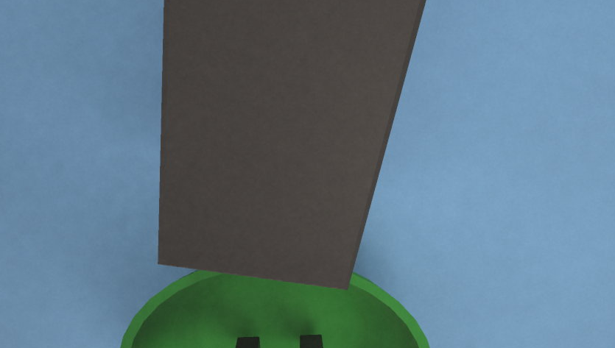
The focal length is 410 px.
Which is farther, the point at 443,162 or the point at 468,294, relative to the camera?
the point at 468,294

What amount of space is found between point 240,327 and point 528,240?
0.102 meters

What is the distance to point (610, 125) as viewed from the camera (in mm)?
120

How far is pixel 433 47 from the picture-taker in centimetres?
11.0

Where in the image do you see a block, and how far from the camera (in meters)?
(277, 130), 0.068 meters

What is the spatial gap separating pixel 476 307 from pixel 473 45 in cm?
9.2

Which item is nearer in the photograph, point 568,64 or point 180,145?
point 180,145

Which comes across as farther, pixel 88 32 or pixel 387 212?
pixel 387 212

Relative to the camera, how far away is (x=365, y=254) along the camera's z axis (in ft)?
0.455

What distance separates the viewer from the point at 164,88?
0.214 ft

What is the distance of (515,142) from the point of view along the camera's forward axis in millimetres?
122

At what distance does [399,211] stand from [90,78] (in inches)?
3.88

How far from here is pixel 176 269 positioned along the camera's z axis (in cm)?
14.1

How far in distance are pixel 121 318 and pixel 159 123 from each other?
0.258ft

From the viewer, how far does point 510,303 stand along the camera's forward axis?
0.148 meters

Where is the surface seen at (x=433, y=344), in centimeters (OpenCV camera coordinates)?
(4.7, 6.4, 15.6)

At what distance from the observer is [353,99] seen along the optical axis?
2.57 inches

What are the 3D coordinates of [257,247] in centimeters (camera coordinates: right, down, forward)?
(-0.9, 1.4, 7.7)
